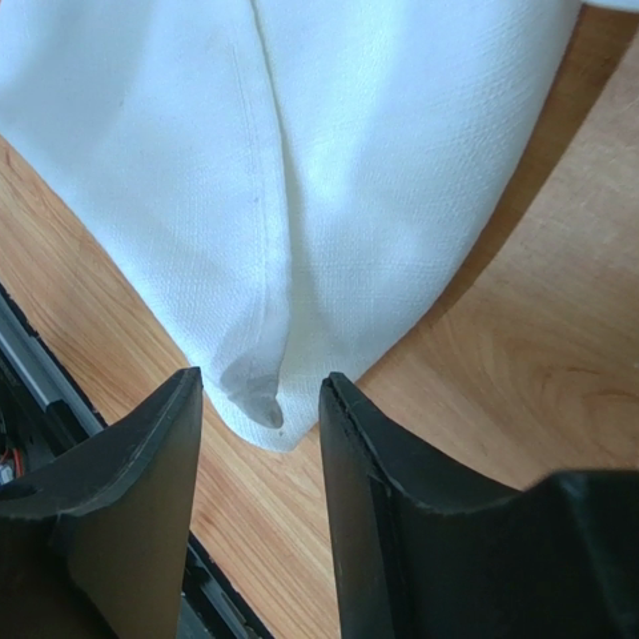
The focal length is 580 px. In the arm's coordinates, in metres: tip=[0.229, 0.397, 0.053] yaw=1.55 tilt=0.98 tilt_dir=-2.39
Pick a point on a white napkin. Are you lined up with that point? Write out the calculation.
White napkin: pixel (273, 143)
Spot straight below the gripper: (310, 365)
Gap right in the picture ≈ -0.021 m
Gap up in the picture ≈ 0.062 m
Picture right, in the arm's axes = (cos(yaw), sin(yaw)) = (cos(1.55), sin(1.55)) = (0.021, 1.000)
Picture up, in the arm's axes = (-sin(yaw), cos(yaw)) = (-1.000, 0.021)
Move = gap right · picture right + gap up · picture up = -0.021 · (0.021, 1.000) + 0.062 · (-1.000, 0.021) = (-0.062, -0.020) m
New position = tip + move = (0.229, 0.397) + (-0.062, -0.020) = (0.167, 0.377) m
Length of the move = √((-0.062)² + (-0.020)²) = 0.065 m
Lined up (within 0.02 m)? 0.065 ≥ 0.02, so no
